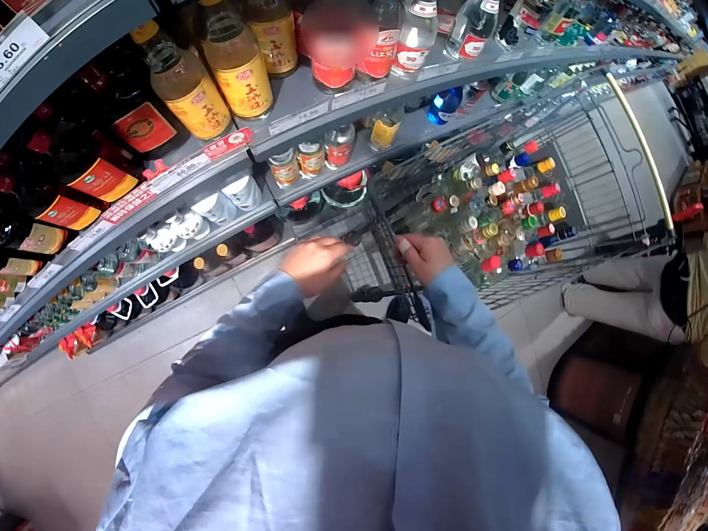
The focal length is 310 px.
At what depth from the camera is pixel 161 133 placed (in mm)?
369

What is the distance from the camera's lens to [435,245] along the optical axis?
1.372ft

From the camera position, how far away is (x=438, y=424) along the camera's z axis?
0.19 meters

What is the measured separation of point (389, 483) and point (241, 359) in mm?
277

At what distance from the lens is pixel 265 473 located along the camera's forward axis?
0.15 metres

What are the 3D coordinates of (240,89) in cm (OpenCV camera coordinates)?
(-14.5, -24.2, 34.7)

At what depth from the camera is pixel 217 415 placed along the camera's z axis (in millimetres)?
172

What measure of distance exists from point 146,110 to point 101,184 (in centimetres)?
13.3

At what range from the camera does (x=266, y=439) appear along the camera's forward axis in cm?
16.7

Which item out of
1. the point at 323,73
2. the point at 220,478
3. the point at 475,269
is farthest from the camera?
the point at 475,269

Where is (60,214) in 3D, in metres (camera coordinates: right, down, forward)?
(-0.444, -0.084, 0.305)

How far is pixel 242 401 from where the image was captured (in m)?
0.18

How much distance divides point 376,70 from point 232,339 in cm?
46.2

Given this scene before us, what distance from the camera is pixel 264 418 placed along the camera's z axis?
0.18 m

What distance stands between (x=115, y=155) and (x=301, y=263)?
0.34 meters

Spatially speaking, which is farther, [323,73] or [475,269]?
[475,269]

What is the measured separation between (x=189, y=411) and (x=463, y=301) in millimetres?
351

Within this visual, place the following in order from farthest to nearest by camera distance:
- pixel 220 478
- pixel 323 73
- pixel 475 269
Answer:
pixel 475 269 → pixel 323 73 → pixel 220 478

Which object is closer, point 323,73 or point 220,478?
point 220,478

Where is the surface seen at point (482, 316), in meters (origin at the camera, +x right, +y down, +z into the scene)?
(0.177, 0.068, 0.391)

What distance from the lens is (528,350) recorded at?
4.600 feet

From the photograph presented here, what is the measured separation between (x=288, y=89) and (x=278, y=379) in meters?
0.46

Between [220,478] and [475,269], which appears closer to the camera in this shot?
[220,478]
